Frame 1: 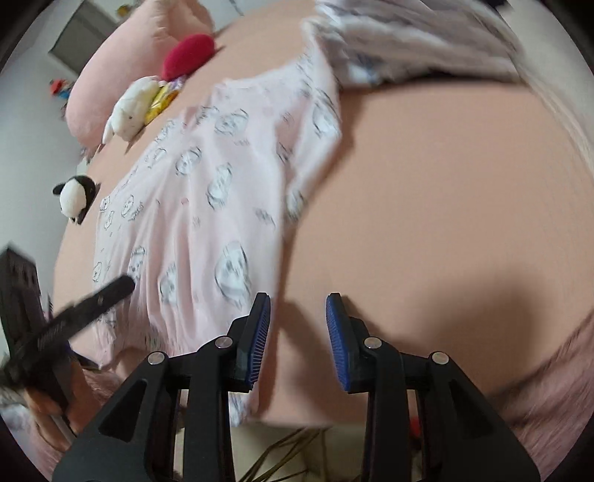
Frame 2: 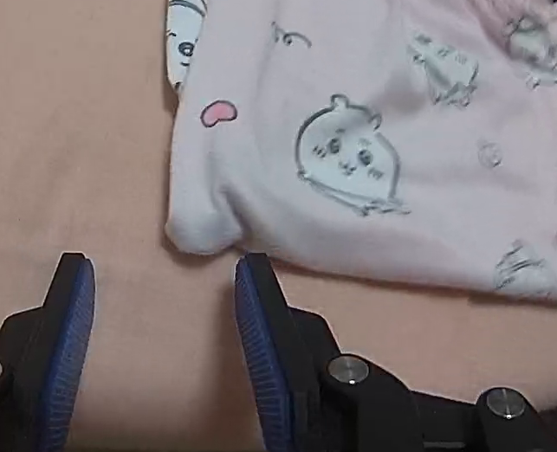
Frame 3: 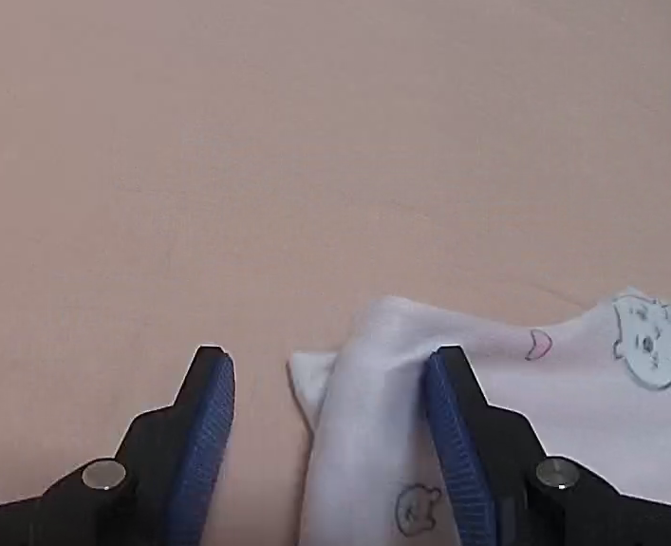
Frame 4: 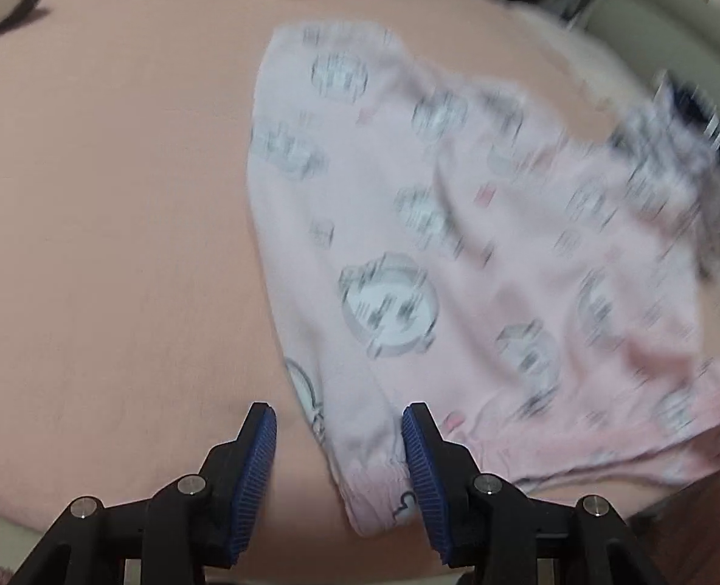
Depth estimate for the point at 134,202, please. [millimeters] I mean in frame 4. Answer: 143 mm
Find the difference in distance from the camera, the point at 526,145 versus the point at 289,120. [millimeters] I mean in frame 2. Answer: 67 mm
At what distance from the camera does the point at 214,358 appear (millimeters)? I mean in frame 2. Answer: 135 mm
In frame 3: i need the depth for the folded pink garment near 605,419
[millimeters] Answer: 153 mm
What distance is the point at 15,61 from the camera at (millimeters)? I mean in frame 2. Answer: 130 mm
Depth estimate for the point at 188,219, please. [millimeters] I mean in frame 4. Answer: 147 mm
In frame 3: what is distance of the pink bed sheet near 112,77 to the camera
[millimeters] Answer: 156 mm
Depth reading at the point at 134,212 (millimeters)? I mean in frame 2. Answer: 135 mm
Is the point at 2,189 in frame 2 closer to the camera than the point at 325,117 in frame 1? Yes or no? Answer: Yes
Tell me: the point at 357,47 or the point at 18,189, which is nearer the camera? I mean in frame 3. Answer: The point at 18,189
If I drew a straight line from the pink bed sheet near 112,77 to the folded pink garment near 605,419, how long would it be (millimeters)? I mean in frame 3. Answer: 175 mm
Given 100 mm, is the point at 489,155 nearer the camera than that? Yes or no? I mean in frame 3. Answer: No
